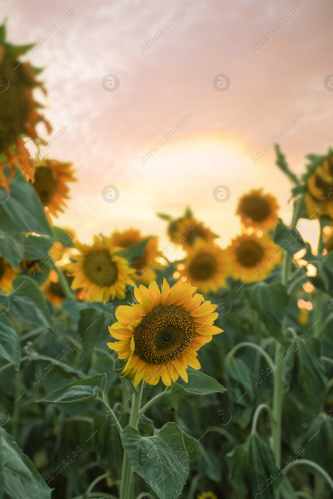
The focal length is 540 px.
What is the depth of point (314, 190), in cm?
111.4
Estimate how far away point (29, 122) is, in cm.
82.6
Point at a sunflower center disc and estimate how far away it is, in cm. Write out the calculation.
Pixel: (164, 334)
Edge pixels: (139, 357), (188, 312)
Size in the image = sqrt((188 - 139)^2 + (357 - 312)^2) = 67 px
Actual size ≈ 9.0 cm
Depth = focal length * actual size / size in the image = 540 * 9.0 / 67 = 72.5 cm
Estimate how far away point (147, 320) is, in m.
0.722
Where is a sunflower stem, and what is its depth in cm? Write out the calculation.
Pixel: (63, 281)
Edge pixels: (51, 259), (72, 299)
Size in the image = sqrt((72 - 51)^2 + (299 - 259)^2) = 45 px
Actual size ≈ 10.2 cm
Depth = focal length * actual size / size in the image = 540 * 10.2 / 45 = 122.4 cm
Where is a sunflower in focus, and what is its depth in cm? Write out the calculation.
Pixel: (162, 332)
Edge pixels: (121, 373), (201, 294)
Size in the image = sqrt((201 - 121)^2 + (373 - 294)^2) = 112 px
Actual size ≈ 15.2 cm
Depth = focal length * actual size / size in the image = 540 * 15.2 / 112 = 73.3 cm
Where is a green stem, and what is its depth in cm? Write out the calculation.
Pixel: (277, 403)
Edge pixels: (277, 466), (278, 342)
Size in the image = sqrt((278 - 277)^2 + (466 - 342)^2) = 124 px
Actual size ≈ 26.7 cm
Depth = focal length * actual size / size in the image = 540 * 26.7 / 124 = 116.3 cm
